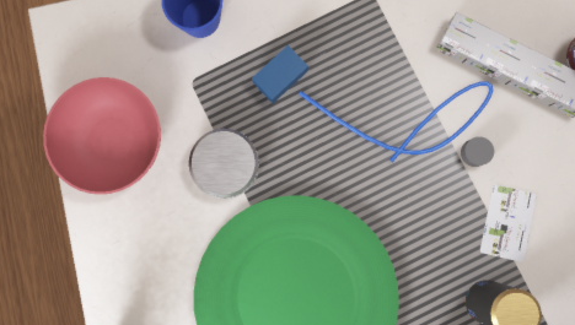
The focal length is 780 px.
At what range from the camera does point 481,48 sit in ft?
3.117

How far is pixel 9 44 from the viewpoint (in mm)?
1760

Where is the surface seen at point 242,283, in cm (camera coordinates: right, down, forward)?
(-5.5, 14.9, 96.4)

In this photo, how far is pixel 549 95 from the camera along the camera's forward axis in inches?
37.19

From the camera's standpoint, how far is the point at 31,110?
68.79 inches

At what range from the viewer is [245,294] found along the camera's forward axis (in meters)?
0.963

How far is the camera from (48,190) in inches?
68.23

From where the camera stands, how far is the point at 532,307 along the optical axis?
0.830 metres

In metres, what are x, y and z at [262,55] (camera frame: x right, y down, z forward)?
(-0.032, -0.136, 0.990)

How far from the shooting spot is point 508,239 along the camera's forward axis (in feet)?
3.176

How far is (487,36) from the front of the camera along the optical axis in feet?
3.120
